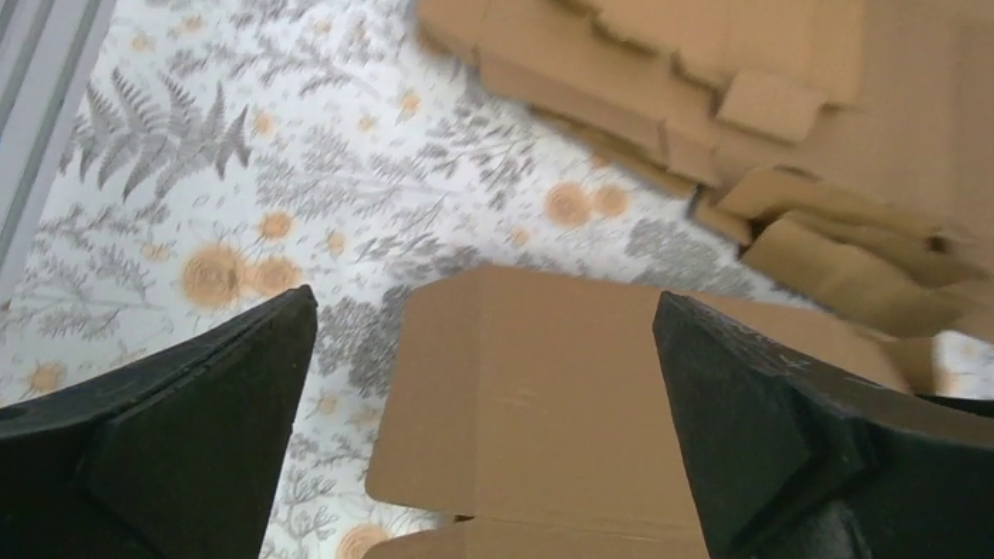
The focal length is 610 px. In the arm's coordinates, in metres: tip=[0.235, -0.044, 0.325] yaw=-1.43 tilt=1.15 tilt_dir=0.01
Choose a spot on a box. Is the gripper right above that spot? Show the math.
Box: pixel (526, 437)
Going straight down, the gripper lands at: (375, 362)
Gap right in the picture ≈ 0.075 m
Gap up in the picture ≈ -0.046 m
Picture right, in the arm's axes = (cos(yaw), sin(yaw)) = (cos(-1.43), sin(-1.43)) = (0.140, -0.990)
Picture up, in the arm's axes = (-sin(yaw), cos(yaw)) = (0.990, 0.140)
Move = gap right · picture right + gap up · picture up = 0.075 · (0.140, -0.990) + (-0.046) · (0.990, 0.140) = (-0.035, -0.081) m
New position = tip + move = (0.235, -0.044) + (-0.035, -0.081) = (0.200, -0.125) m
Distance to move = √((-0.035)² + (-0.081)²) = 0.088 m
Lined up (within 0.02 m)? 0.088 ≥ 0.02, so no
